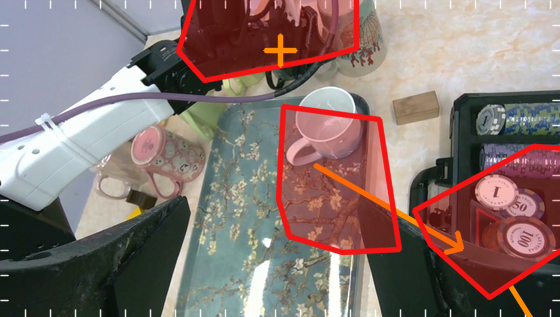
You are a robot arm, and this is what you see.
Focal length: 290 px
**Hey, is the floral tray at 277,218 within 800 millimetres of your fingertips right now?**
Yep.

